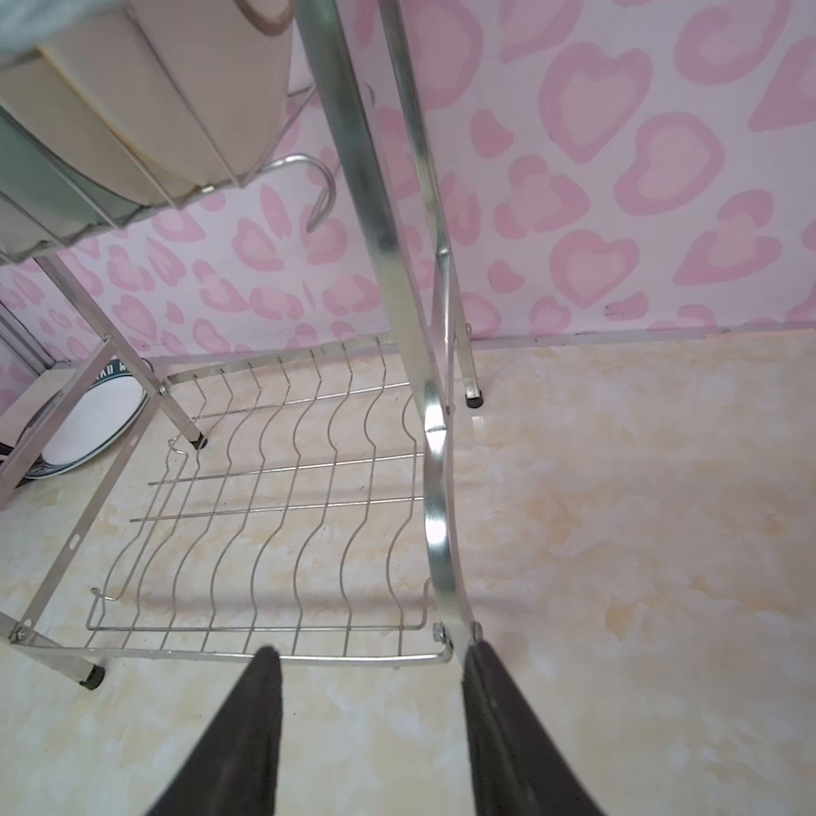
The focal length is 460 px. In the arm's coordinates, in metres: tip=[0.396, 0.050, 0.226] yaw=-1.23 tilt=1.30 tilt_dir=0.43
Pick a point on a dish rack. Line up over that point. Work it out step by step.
Dish rack: at (432, 460)
Going straight down, the gripper lands: below the picture
Offset right in the picture ≈ 0.012 m
Offset up in the picture ≈ 0.103 m
Picture right, in the arm's axes = (cos(yaw), sin(yaw)) = (cos(-1.23), sin(-1.23)) = (0.334, -0.942)
Picture up, in the arm's axes = (-sin(yaw), cos(yaw)) = (0.942, 0.334)
Move = offset right × picture right + offset up × picture up = 0.012 × (0.334, -0.942) + 0.103 × (0.942, 0.334) = (0.101, 0.023) m
New position = tip + move = (0.396, 0.050) + (0.101, 0.023) = (0.497, 0.073) m
Length of the move = √(0.101² + 0.023²) = 0.104 m
Lined up to begin with (within 0.02 m)? 0.104 ≥ 0.02, so no
